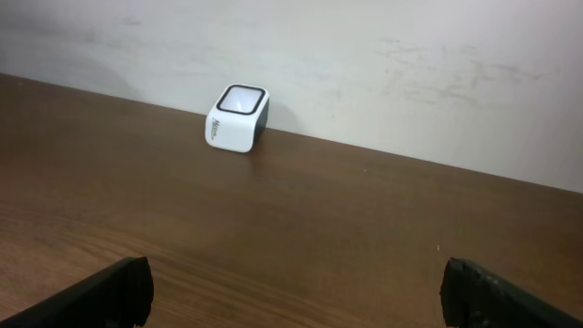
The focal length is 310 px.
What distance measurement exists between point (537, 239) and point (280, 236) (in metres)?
0.36

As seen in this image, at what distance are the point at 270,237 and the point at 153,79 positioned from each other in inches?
20.35

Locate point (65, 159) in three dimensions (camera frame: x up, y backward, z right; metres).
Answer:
(0.007, -0.463, -0.346)

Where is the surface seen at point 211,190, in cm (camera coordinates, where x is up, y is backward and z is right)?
(-3.8, -43.5, -11.4)

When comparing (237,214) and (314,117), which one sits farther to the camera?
(314,117)

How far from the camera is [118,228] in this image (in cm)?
34.7

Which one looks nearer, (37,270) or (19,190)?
(37,270)

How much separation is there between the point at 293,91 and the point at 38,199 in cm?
44.2

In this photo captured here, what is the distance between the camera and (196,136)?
1.917ft

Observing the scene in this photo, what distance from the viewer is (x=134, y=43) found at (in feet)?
2.18

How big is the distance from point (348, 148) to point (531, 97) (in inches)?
12.59

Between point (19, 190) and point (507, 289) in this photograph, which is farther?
point (19, 190)

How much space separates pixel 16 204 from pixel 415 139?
0.62 meters

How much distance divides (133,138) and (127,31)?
27.4 cm

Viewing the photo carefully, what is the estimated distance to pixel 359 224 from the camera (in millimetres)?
404

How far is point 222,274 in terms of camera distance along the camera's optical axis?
307 mm

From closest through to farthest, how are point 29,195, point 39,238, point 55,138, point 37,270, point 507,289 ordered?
point 507,289 < point 37,270 < point 39,238 < point 29,195 < point 55,138

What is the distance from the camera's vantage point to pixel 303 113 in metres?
0.63

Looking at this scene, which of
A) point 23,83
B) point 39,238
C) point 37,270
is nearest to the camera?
point 37,270

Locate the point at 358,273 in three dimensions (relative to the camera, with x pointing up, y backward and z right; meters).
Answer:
(-0.118, -0.328, 0.072)

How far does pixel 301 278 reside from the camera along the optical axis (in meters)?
0.31

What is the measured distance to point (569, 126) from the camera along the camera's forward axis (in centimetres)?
51.3

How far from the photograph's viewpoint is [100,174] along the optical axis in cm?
44.1
